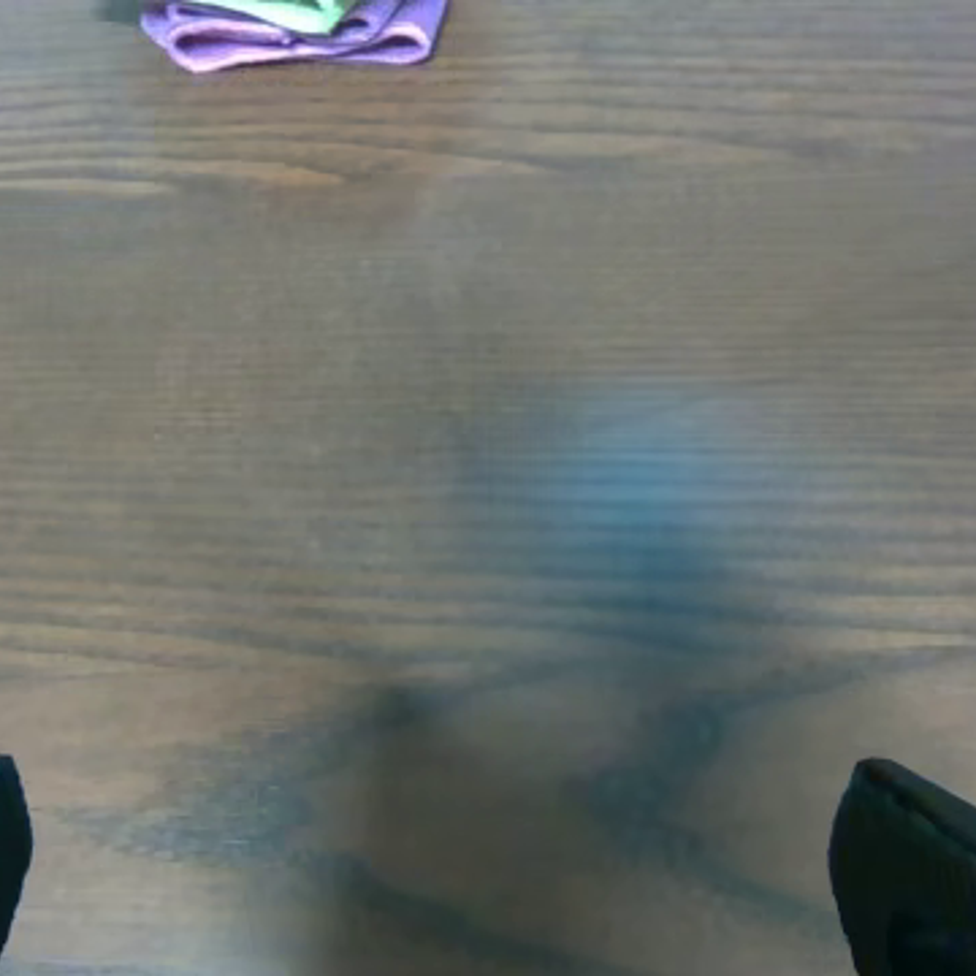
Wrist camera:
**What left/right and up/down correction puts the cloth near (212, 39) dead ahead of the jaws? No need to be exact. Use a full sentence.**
The planar move that aligns the end effector with the cloth near (212, 39) is 8cm to the left and 8cm up.

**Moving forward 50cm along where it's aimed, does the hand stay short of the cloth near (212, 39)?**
No.

